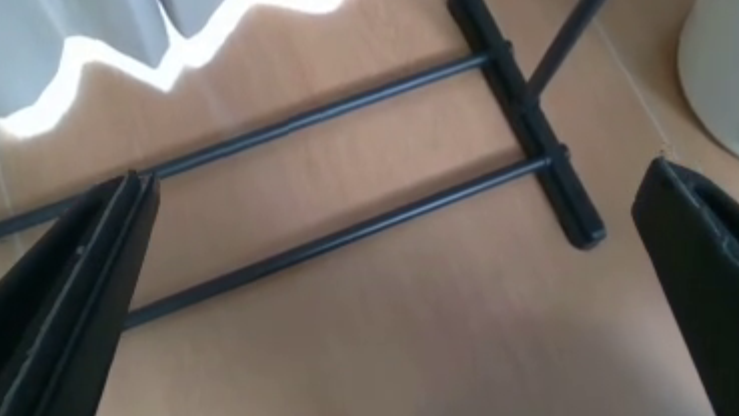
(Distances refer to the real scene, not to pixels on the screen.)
Operator: How far is it from the point at column 623, row 111 over to the point at column 485, row 195? A rough figure will do.
Robot: About 24 centimetres
Operator: Is the separation between the point at column 499, row 111 and the camera under 70 centimetres? Reply YES or NO.
Robot: NO
Operator: How much depth separates the point at column 267, row 375 from the point at column 405, row 73? A rough figure will do.
Robot: About 14 centimetres
Operator: The point at column 305, row 253 is how far from the camera? A rough figure will do.
Robot: About 81 centimetres
Operator: What's the depth to the point at column 485, row 195? A rough figure will do.
Robot: About 86 centimetres
Operator: Camera distance of the point at column 623, row 111? A rough figure will do.
Robot: About 91 centimetres
